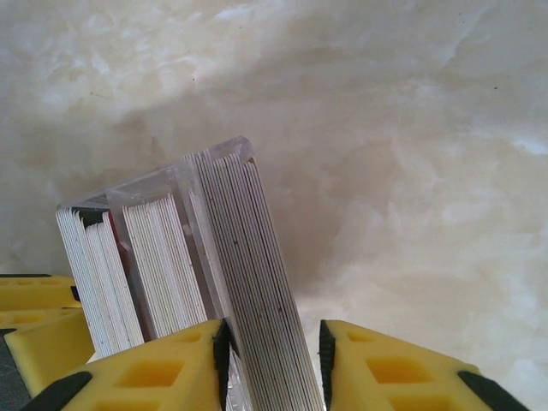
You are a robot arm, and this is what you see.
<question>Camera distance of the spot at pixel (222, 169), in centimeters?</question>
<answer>9.8 centimeters</answer>
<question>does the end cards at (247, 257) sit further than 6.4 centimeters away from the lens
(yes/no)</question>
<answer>yes</answer>
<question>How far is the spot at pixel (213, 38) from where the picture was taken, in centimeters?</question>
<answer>17.5 centimeters</answer>
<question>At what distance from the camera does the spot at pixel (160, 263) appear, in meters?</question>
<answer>0.115 meters</answer>
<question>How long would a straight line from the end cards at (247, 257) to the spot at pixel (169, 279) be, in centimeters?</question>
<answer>3.4 centimeters</answer>
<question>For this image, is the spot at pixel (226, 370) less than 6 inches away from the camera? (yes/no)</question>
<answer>yes</answer>
